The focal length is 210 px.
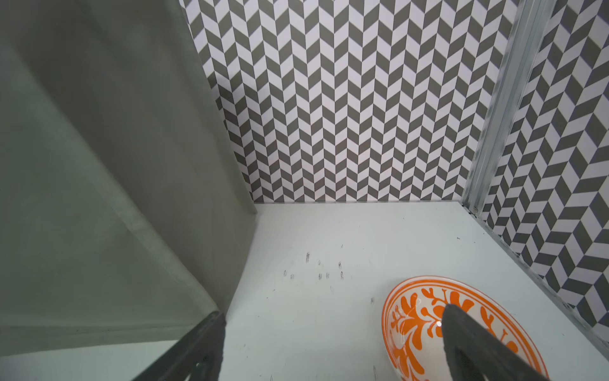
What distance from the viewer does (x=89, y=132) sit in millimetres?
145

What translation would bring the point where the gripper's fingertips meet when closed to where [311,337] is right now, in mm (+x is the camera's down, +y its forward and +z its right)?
(89, 136, -10)

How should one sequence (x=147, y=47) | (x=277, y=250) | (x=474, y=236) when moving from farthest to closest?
1. (x=474, y=236)
2. (x=277, y=250)
3. (x=147, y=47)

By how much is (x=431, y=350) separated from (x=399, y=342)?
3.5cm

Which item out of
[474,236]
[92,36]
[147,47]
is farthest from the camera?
[474,236]

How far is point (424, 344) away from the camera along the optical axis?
0.759 ft

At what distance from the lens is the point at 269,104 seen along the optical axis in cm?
46.5

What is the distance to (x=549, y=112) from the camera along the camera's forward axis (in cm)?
34.5

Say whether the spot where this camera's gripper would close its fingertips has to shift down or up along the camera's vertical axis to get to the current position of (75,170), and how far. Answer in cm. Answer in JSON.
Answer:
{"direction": "up", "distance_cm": 6.9}

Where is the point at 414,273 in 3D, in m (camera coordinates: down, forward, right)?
(0.102, 0.310, 0.143)

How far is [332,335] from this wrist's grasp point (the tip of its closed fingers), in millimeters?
164

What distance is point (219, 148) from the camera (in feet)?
1.066

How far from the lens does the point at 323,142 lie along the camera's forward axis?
49.9cm

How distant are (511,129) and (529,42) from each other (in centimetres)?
13.7

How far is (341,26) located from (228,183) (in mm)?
337

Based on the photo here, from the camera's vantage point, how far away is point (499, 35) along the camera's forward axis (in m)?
0.387

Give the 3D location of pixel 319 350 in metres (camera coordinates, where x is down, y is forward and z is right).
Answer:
(0.147, 0.220, 0.004)

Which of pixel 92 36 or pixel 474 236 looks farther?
pixel 474 236

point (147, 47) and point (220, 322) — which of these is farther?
point (147, 47)

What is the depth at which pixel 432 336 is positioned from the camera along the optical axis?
23.8 cm

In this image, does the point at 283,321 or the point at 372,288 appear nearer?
the point at 283,321

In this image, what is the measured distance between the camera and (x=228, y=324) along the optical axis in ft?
0.783

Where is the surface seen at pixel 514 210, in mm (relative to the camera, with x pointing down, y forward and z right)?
(22, 413, 384)

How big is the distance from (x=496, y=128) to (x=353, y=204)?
331 millimetres

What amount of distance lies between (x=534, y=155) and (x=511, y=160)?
0.157 feet

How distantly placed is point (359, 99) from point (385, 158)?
141mm

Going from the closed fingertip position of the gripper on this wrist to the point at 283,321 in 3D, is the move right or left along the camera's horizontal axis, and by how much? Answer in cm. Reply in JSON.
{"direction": "left", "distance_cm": 4.2}
